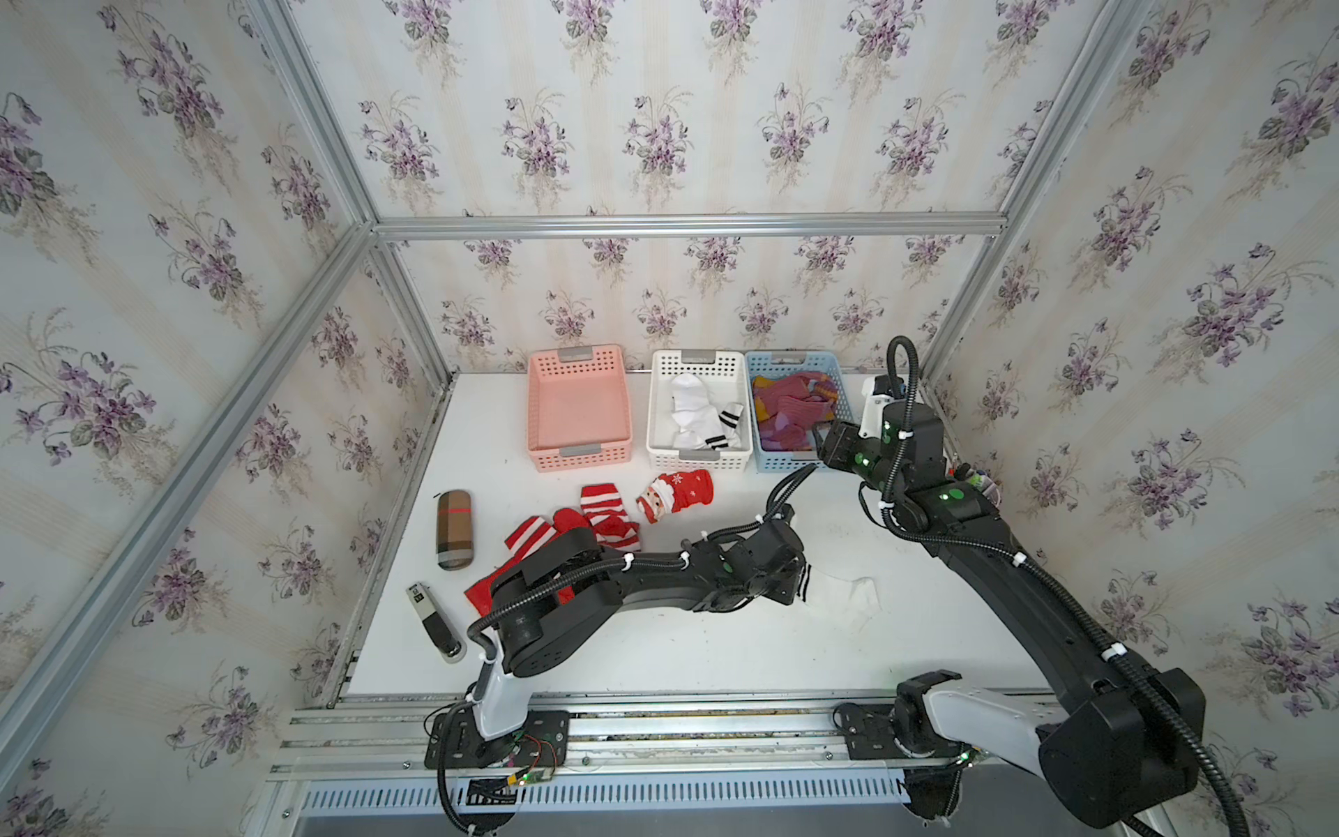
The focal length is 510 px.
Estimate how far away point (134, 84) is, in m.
0.551
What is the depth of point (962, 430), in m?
1.148
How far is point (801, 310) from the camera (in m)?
1.147
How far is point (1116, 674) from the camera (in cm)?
40.8
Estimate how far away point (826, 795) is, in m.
0.704
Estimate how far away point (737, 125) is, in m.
0.869
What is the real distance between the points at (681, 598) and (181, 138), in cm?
80.1
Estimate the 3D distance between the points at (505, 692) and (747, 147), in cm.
90.6
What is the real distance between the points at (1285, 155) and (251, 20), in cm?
128.5
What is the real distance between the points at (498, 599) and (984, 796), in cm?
71.7
